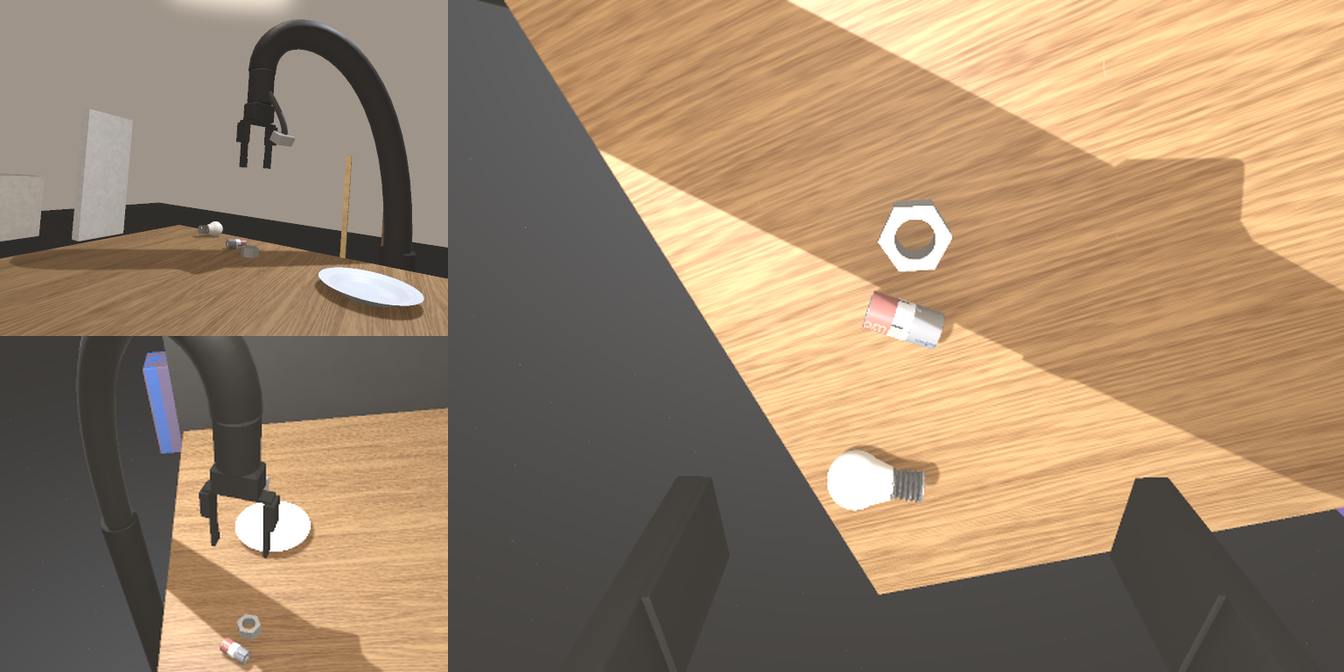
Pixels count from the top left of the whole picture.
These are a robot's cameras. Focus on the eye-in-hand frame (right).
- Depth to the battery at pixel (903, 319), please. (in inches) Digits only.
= 10.8
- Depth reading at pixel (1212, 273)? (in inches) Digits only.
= 11.0
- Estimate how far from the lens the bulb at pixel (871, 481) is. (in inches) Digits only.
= 12.9
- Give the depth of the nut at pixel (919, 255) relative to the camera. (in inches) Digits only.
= 10.5
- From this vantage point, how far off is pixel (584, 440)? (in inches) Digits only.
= 47.0
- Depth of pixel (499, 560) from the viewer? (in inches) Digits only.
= 57.8
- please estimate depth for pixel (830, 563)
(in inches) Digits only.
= 55.6
